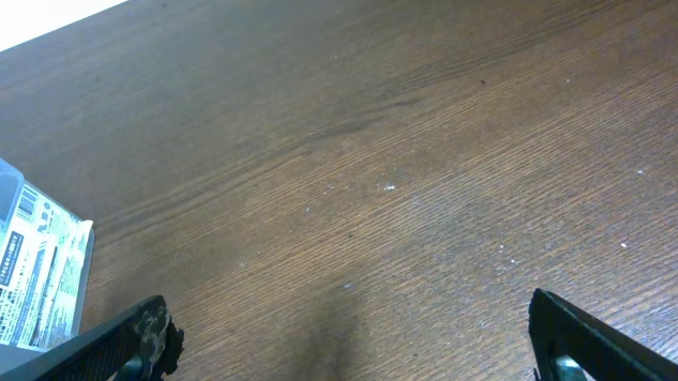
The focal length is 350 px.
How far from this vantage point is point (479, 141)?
0.248 metres

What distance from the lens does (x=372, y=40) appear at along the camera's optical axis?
0.336 meters

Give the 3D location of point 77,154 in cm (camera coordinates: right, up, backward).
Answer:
(-24.3, 3.3, -31.7)

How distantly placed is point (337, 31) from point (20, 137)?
13.46 inches

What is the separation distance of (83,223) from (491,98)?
31.2 cm

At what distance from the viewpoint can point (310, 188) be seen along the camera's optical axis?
250 mm

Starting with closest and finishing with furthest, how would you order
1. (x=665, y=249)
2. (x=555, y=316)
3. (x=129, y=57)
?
(x=555, y=316) → (x=665, y=249) → (x=129, y=57)

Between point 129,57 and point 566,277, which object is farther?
point 129,57

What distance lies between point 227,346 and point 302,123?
0.174m

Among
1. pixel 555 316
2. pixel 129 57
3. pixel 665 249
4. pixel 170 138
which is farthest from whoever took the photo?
pixel 129 57

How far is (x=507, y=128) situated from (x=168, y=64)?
34.5cm

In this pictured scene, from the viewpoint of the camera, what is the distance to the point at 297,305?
205 mm

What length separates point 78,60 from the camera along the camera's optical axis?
416 millimetres

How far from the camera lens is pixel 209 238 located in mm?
241

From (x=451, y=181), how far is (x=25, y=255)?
0.255 metres

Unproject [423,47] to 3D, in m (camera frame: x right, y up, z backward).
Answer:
(0.077, 0.131, -0.316)

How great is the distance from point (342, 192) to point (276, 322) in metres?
0.095

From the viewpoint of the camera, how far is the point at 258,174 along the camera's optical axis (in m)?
0.265

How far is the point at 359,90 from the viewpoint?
29.9 cm

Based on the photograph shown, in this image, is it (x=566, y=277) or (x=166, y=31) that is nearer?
(x=566, y=277)

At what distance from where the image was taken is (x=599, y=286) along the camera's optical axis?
18.3 cm

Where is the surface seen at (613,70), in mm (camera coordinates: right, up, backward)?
(209, 92, -264)

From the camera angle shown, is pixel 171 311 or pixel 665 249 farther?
pixel 665 249
